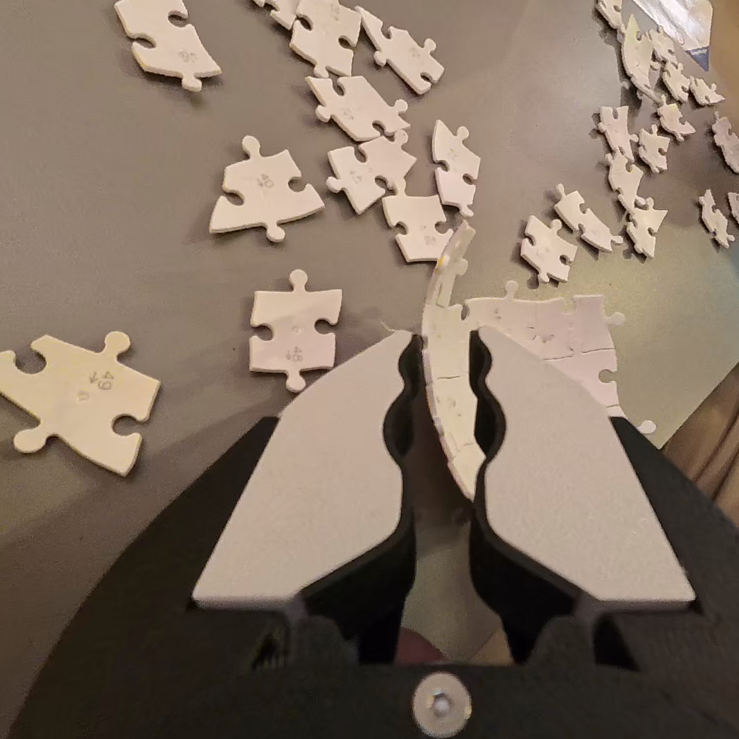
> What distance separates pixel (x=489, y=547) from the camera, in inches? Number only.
2.6
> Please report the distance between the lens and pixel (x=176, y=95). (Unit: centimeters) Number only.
16.7
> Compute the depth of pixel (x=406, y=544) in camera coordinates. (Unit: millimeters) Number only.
72
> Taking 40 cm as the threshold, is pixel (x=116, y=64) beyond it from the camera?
No
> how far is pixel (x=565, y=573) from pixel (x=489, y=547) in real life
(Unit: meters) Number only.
0.011
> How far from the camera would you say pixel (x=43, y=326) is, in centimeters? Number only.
13.7
